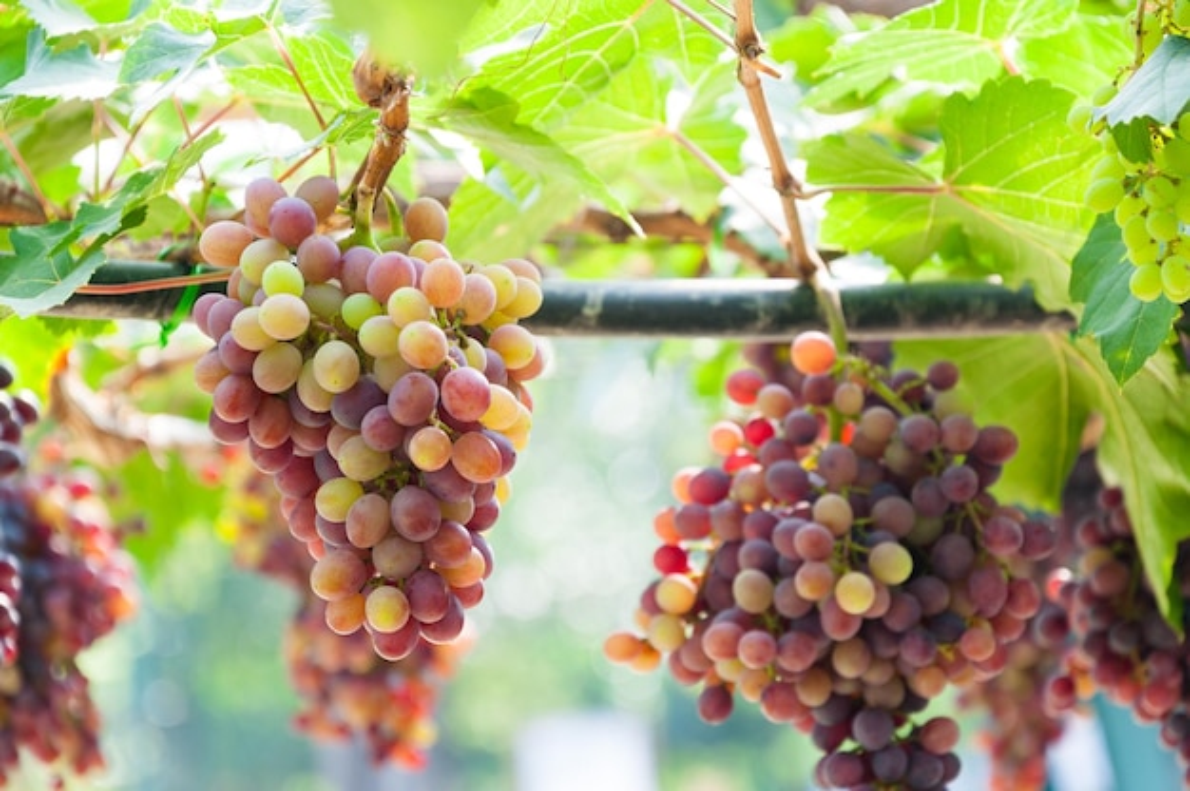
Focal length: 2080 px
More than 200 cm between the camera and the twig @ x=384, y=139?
No.
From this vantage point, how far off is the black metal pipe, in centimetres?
About 118.5 cm.
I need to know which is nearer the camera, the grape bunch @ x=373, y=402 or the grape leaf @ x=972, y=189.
The grape bunch.
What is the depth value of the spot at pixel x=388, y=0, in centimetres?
About 72.0 cm.
